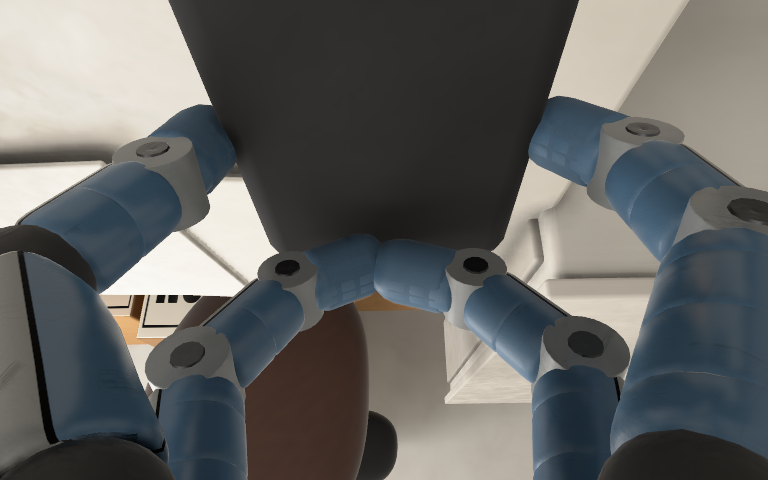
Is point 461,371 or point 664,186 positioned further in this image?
point 461,371

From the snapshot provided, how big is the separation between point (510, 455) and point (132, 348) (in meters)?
2.28

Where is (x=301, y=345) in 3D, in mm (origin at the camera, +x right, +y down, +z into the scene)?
(-192, 245, 1101)

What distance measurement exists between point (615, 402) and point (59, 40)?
1.383 ft

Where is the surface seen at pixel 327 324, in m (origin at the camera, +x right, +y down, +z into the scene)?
(-0.135, 0.202, 1.133)

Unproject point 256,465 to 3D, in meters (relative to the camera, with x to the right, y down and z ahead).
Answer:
(-0.272, 0.482, 1.013)

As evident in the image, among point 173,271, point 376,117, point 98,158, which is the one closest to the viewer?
point 376,117

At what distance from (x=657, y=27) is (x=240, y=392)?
1.249 feet

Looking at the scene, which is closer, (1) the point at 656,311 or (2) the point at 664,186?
(1) the point at 656,311

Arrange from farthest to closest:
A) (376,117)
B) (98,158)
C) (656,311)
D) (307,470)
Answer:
(307,470)
(98,158)
(376,117)
(656,311)

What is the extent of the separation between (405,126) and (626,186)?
49mm

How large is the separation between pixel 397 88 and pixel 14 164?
1.701 ft

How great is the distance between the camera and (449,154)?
4.67 inches

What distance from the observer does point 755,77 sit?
0.67 m

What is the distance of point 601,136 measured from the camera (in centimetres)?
10.3

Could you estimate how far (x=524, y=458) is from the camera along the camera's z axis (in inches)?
100.59

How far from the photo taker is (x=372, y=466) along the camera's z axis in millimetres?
2022

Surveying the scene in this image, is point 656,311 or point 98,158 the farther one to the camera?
point 98,158

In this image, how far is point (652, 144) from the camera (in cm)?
9.4

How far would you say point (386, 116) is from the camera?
10.8cm

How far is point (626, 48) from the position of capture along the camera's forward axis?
1.182 feet

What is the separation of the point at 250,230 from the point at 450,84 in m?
0.52

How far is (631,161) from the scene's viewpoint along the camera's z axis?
0.09 m
